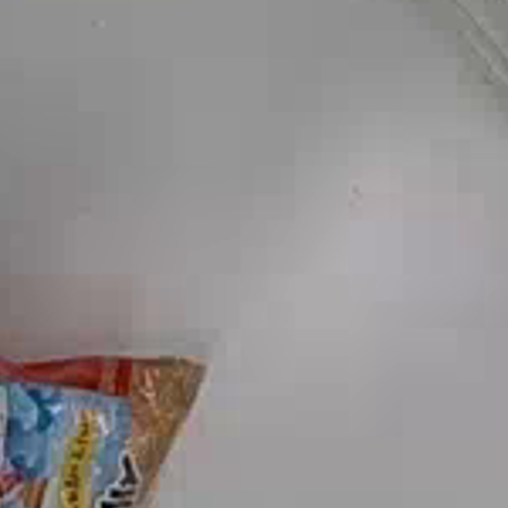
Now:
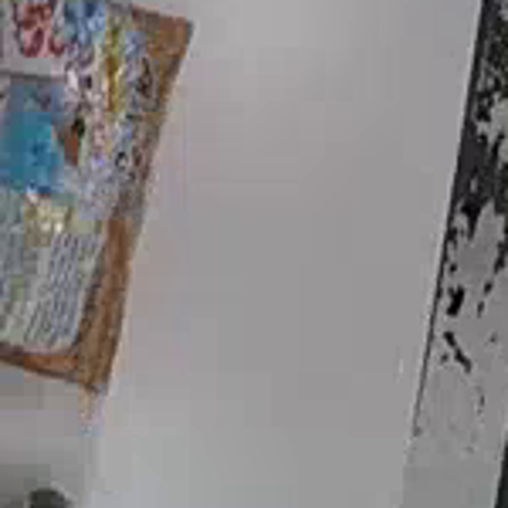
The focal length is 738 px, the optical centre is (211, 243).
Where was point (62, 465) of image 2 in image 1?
out of view
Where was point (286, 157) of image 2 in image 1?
out of view
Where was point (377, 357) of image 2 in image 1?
out of view
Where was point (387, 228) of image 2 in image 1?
out of view
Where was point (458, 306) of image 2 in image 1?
out of view
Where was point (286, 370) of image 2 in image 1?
out of view
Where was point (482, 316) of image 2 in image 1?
out of view
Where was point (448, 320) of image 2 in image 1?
out of view
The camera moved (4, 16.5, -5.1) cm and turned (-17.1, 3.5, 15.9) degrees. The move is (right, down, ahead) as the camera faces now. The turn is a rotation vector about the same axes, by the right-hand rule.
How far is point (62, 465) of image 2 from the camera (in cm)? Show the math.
Same point in image 1: out of view, so can't triangulate
Depth by eye ~ 34.8 cm
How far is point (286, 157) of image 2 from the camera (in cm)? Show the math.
Same point in image 1: out of view, so can't triangulate
Depth by eye ~ 41.6 cm
